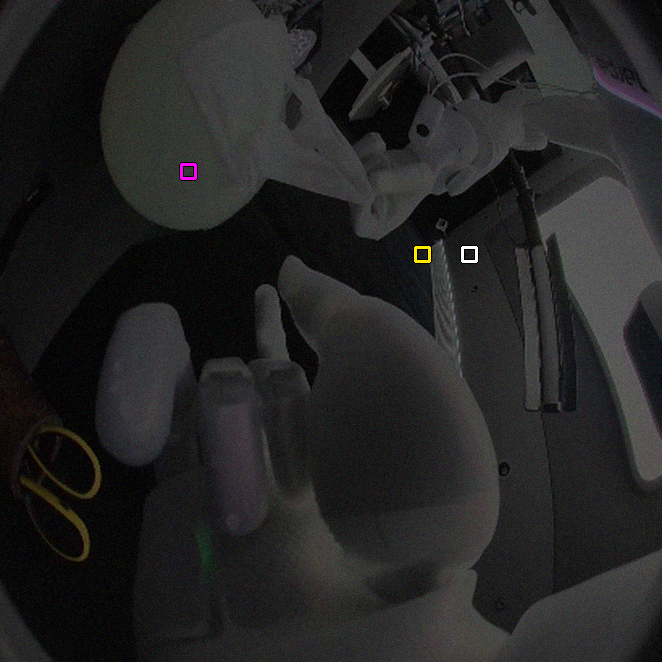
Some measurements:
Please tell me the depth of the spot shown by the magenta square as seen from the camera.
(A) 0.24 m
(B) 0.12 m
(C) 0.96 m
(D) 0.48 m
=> B
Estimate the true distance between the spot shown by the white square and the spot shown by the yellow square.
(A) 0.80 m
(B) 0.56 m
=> B
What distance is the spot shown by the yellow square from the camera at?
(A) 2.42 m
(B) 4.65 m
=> A
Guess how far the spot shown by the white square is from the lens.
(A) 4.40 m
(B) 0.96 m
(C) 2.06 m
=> C
